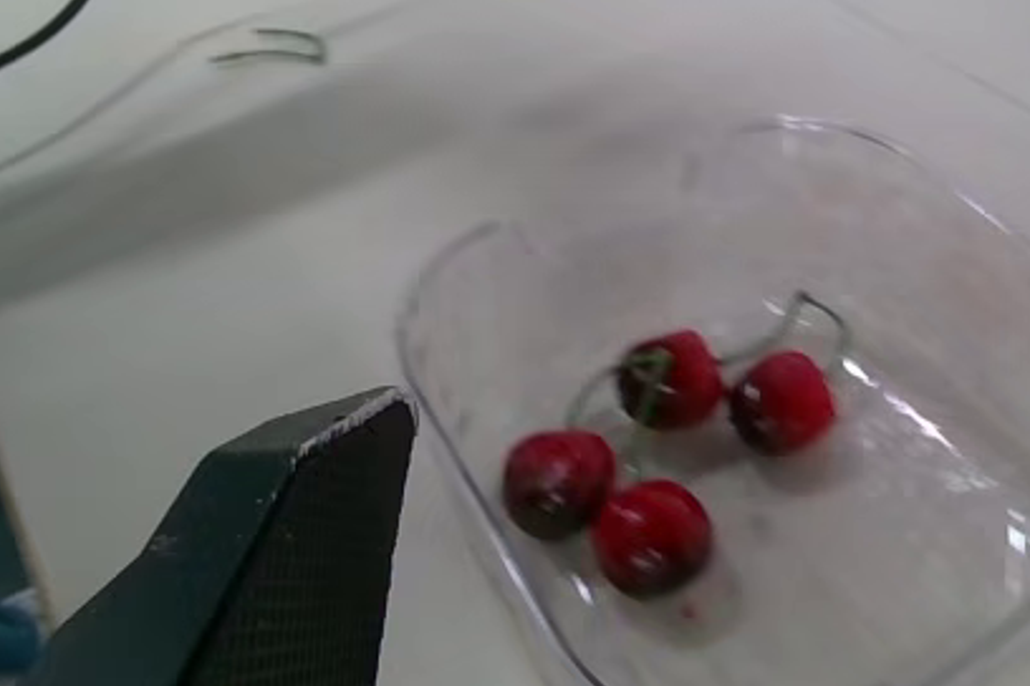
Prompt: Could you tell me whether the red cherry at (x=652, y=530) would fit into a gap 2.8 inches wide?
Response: Yep.

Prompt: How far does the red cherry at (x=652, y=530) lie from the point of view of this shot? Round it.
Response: 10 inches.

